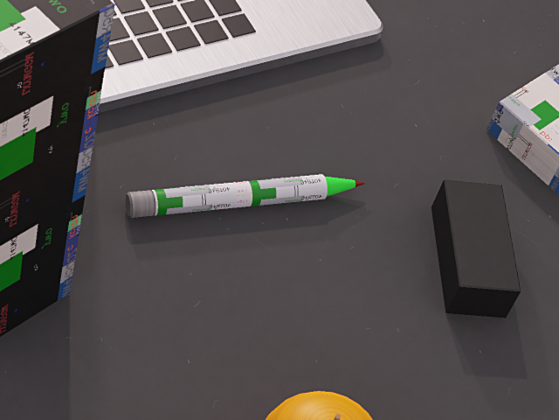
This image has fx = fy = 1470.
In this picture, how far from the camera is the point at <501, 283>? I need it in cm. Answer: 80 cm
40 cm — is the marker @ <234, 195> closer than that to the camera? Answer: No
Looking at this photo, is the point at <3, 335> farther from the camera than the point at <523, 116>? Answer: No
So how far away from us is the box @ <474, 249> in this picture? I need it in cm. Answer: 81 cm
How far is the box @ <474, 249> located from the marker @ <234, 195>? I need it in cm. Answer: 14 cm
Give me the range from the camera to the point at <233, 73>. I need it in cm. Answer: 88 cm
